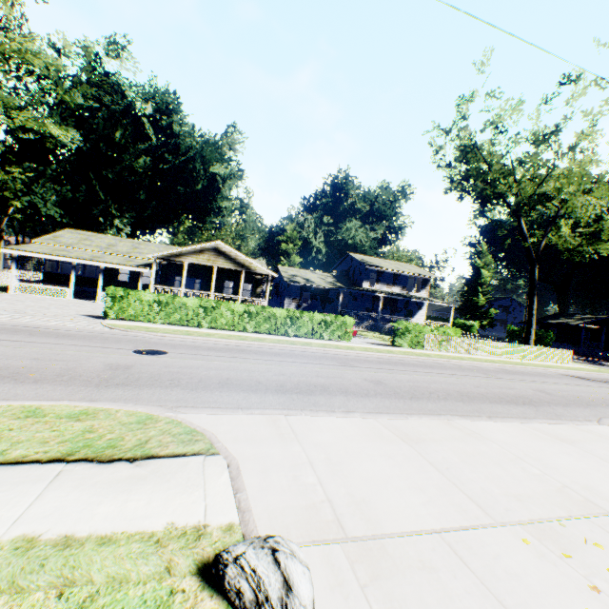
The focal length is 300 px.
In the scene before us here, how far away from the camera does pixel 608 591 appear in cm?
309

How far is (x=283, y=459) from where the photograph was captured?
4.67 metres

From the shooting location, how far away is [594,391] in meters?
14.8

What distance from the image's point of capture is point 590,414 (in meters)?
10.1

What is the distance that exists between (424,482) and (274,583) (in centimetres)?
305

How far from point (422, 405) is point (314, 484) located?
5438 millimetres

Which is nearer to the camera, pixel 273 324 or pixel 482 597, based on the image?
pixel 482 597

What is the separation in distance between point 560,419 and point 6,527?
12230 millimetres

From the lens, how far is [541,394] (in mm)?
12422

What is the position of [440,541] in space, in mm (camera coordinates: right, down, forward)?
(1540, 2697, 3459)

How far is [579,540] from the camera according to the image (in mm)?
3812

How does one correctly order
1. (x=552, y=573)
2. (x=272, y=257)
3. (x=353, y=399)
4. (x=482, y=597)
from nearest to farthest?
1. (x=482, y=597)
2. (x=552, y=573)
3. (x=353, y=399)
4. (x=272, y=257)

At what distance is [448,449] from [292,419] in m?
3.05

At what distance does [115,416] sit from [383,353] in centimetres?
1445

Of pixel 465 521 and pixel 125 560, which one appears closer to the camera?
pixel 125 560

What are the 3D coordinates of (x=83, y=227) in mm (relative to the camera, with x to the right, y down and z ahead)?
(-45955, -15911, 63250)

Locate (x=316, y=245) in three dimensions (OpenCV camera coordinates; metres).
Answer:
(2.23, -10.96, 57.03)

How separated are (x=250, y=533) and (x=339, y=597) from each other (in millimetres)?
996

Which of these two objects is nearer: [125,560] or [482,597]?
[125,560]

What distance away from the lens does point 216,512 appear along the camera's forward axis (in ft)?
11.0

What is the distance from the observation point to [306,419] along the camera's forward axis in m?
6.43

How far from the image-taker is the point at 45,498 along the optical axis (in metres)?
3.20

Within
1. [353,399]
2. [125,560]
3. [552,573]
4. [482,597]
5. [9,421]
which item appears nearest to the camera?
[125,560]
